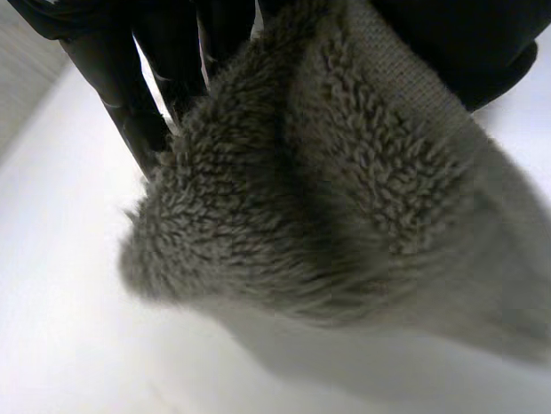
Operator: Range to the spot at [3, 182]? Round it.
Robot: Around 0.55 meters.
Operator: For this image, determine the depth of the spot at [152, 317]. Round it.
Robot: Around 0.35 meters.
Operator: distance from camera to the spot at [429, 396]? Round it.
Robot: Around 0.25 meters.
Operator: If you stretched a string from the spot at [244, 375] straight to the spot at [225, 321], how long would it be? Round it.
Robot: Around 0.05 meters.
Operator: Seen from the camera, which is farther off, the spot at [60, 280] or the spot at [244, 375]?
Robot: The spot at [60, 280].
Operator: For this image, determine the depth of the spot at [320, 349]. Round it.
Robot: Around 0.29 meters.
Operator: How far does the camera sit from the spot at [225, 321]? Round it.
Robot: Around 0.32 meters.
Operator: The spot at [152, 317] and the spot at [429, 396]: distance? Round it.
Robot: Around 0.26 meters.
